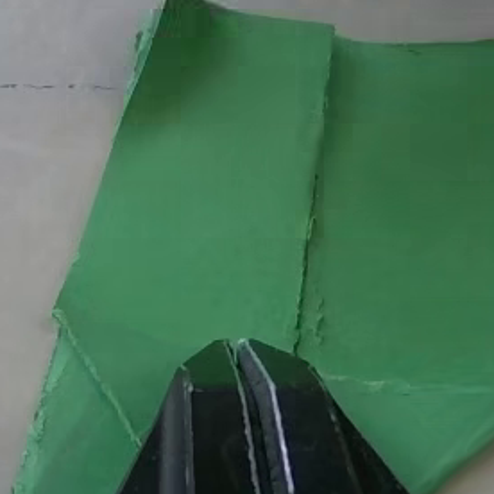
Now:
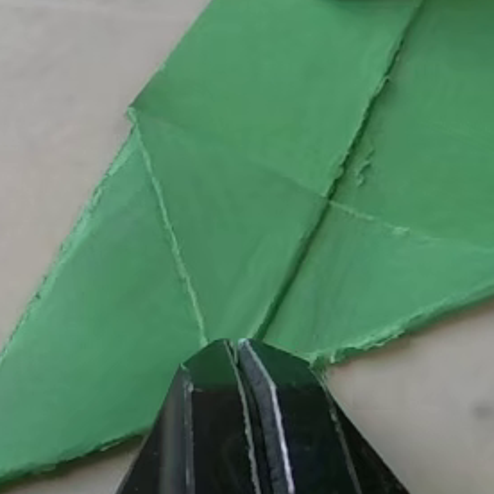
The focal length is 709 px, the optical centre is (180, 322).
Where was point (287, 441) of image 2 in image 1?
on the gripper
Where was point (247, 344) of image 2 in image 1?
on the gripper
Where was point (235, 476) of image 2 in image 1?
on the gripper
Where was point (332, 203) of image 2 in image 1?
hidden
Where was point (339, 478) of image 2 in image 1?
on the gripper
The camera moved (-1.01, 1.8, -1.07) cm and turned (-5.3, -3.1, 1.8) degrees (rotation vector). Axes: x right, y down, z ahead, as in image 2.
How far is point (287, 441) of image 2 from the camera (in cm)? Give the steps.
Match in image 1: it moves with the camera, so can't triangulate
Depth ≈ 6.9 cm
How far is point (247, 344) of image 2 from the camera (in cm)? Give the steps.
Match in image 1: it moves with the camera, so can't triangulate
Depth ≈ 9.2 cm
